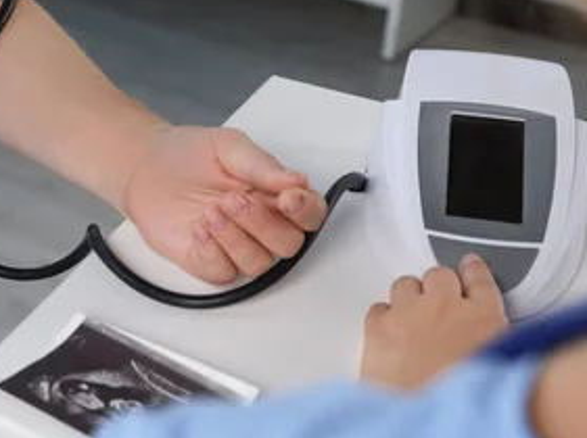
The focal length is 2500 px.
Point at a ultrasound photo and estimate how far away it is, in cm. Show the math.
Pixel: (103, 380)
Opposite edges: (1, 382), (230, 395)
Apparent size = √((230 − 1)² + (395 − 382)²) = 229 px
Real size ≈ 15.0 cm
Depth = focal length × real size / apparent size = 2500 × 15.0 / 229 = 163.8 cm
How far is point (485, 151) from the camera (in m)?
1.772
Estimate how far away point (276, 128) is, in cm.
192.4
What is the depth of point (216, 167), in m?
1.792
